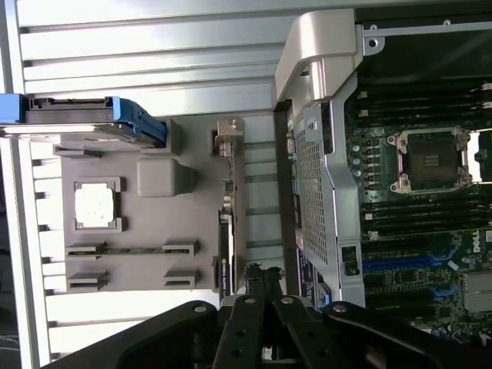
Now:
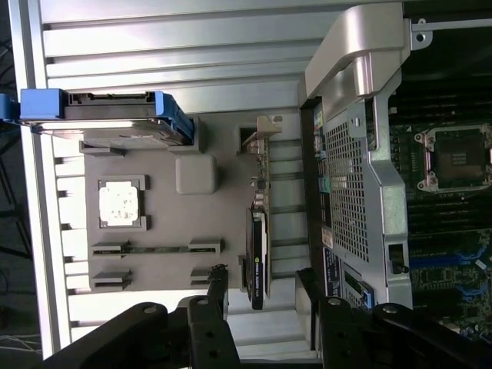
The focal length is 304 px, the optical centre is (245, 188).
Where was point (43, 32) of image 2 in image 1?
[20, 36]
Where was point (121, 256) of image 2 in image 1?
[97, 257]
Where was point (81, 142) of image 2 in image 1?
[54, 145]
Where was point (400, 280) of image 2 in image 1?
[353, 281]
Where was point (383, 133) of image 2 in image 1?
[340, 136]
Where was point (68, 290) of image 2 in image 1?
[45, 291]
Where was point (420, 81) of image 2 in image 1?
[392, 83]
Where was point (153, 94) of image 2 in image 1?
[111, 99]
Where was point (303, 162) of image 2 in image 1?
[277, 164]
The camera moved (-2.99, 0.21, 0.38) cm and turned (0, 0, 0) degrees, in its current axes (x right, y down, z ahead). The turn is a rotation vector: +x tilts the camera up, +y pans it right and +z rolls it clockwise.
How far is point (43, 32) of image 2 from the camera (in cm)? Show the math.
In image 1: (20, 36)
Lens distortion: small
With the camera's turn undone = (20, 36) rotated by (0, 0, 0) degrees = (20, 36)
Disparity in x = 20 - 43 = -23 px
Pixels from centre = 20 - 245 = -225 px
Depth = (focal length * move right - pixels from centre * move ahead) / disparity = (304 * (-2.99) - (-225) * 0.38) / (-23) = (-908.96 - (-85.5)) / (-23) = -823.46 / (-23) = 35.8 cm
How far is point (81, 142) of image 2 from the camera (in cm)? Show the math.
In image 1: (54, 145)
Lens distortion: small
With the camera's turn undone = (54, 145) rotated by (0, 0, 0) degrees = (54, 145)
Disparity in x = 54 - 81 = -27 px
Pixels from centre = 54 - 245 = -191 px
Depth = (focal length * move right - pixels from centre * move ahead) / disparity = (304 * (-2.99) - (-191) * 0.38) / (-27) = (-908.96 - (-72.58)) / (-27) = -836.38 / (-27) = 31.0 cm
